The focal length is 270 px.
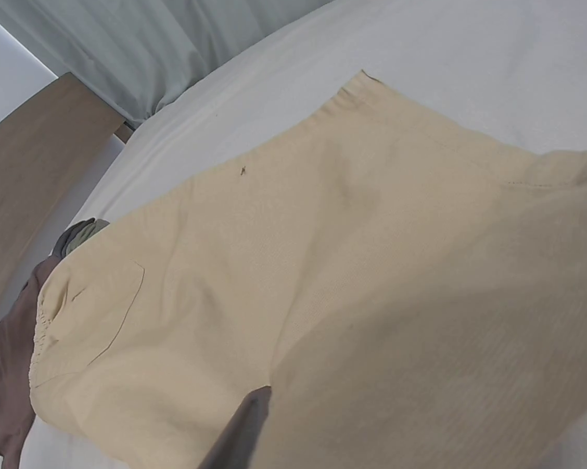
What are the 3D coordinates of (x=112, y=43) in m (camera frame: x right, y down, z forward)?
(-0.774, -0.853, 0.886)

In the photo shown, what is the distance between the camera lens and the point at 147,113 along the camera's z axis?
3.743ft

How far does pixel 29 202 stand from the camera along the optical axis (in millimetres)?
698

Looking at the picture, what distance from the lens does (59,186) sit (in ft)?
2.659

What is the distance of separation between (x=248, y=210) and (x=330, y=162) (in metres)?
0.067

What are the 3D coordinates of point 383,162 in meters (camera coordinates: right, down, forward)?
(0.054, -0.043, 0.156)

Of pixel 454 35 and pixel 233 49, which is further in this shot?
pixel 233 49

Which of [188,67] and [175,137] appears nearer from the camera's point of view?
[175,137]

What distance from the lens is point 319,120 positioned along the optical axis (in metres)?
0.216

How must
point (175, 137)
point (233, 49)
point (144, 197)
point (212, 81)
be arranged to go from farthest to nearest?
point (233, 49) > point (212, 81) > point (175, 137) > point (144, 197)

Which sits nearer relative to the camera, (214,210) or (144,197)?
(214,210)

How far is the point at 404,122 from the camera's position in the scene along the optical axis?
0.543 feet

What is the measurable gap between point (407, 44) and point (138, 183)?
51.2cm

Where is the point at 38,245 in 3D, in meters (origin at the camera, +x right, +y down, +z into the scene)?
(-0.882, 0.026, 0.701)

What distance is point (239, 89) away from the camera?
0.501 metres

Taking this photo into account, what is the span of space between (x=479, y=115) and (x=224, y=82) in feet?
2.245

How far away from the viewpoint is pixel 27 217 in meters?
0.680

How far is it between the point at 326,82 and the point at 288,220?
0.214 meters

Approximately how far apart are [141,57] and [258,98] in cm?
100.0

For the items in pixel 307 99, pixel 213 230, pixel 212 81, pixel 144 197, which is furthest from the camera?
pixel 212 81

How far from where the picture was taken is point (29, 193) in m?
0.701

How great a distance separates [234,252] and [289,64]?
0.401 metres

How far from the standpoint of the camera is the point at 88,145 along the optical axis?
3.136 feet
